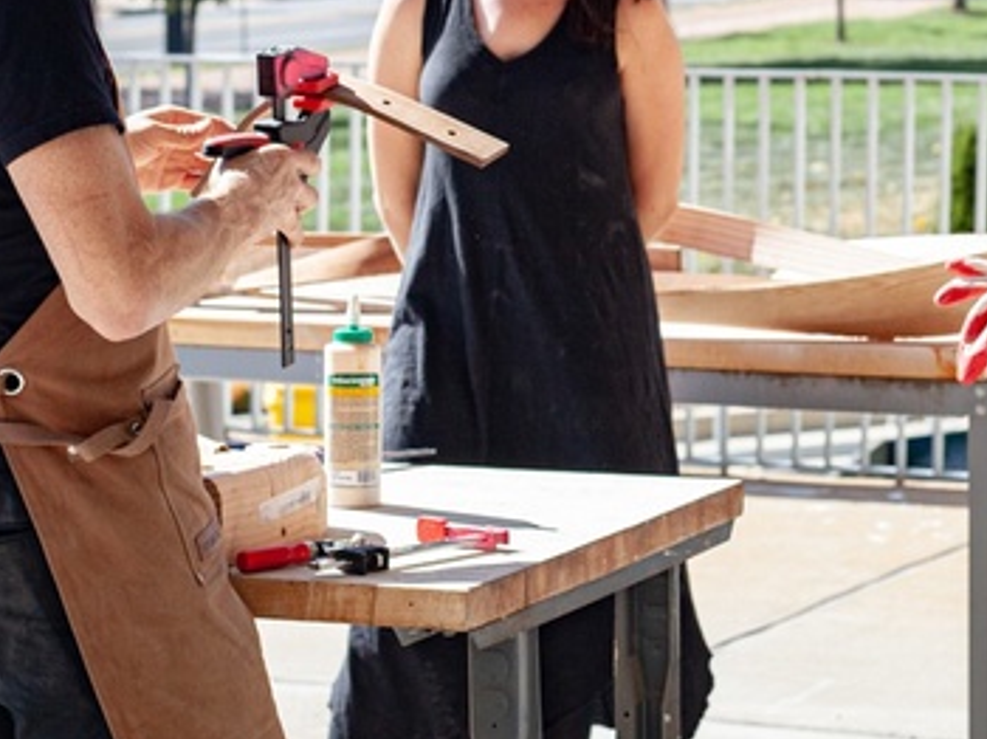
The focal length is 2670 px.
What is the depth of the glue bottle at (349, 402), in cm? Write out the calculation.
Edge pixels: (353, 296), (356, 508)
Actual size ~ 29.0 cm
Apparent size = sqrt((356 - 353)**2 + (508 - 296)**2) = 212 px
Distance = focal length * actual size / apparent size = 2670 * 29.0 / 212 = 365.2 cm
